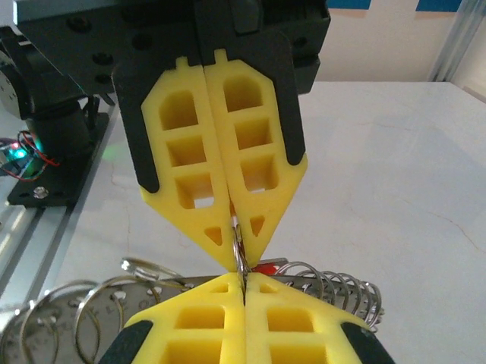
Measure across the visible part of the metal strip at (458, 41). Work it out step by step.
Actual span ≈ 5.1 cm
Edges: (447, 36), (469, 46)
Apparent span = √((469 - 447)² + (46 - 36)²) = 24 px
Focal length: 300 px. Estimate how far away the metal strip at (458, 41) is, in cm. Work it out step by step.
Depth = focal length × actual span / apparent span = 300 × 5.1 / 24 = 63.8 cm
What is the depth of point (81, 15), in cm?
8.1
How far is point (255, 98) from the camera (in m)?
0.091
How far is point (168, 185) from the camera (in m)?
0.087
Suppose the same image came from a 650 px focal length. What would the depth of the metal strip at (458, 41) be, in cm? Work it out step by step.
Depth = focal length × actual span / apparent span = 650 × 5.1 / 24 = 138.1 cm
